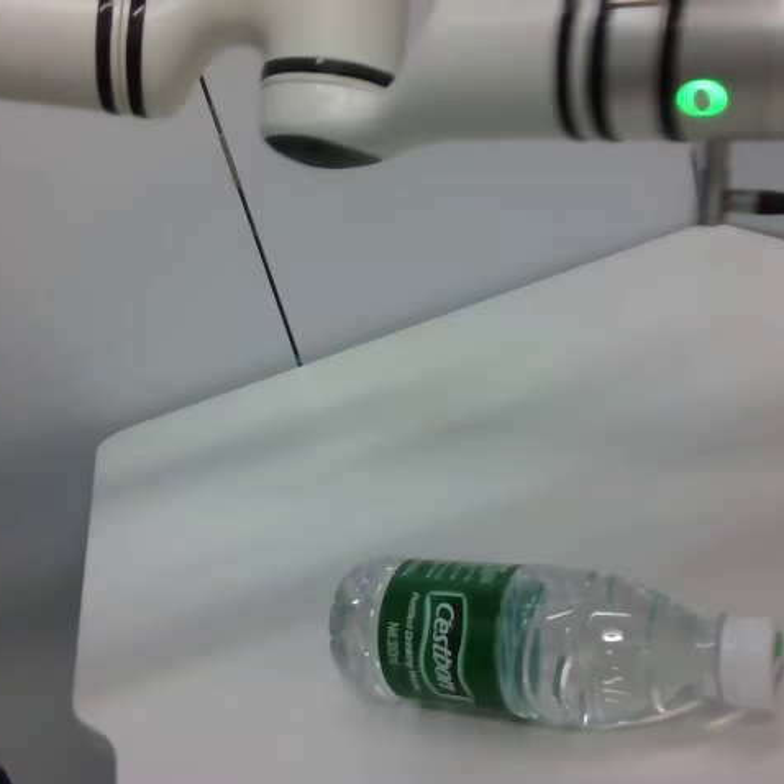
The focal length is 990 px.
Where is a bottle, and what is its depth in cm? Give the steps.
Pixel: (551, 647)
Edges: (332, 617), (782, 677)
Apparent size = √((782 − 332)² + (677 − 617)²) = 454 px
True size ≈ 17.8 cm
Depth = focal length × true size ÷ apparent size = 990 × 17.8 ÷ 454 = 38.8 cm
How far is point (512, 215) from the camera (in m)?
0.902
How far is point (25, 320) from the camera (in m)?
0.844
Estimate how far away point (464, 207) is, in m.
0.892
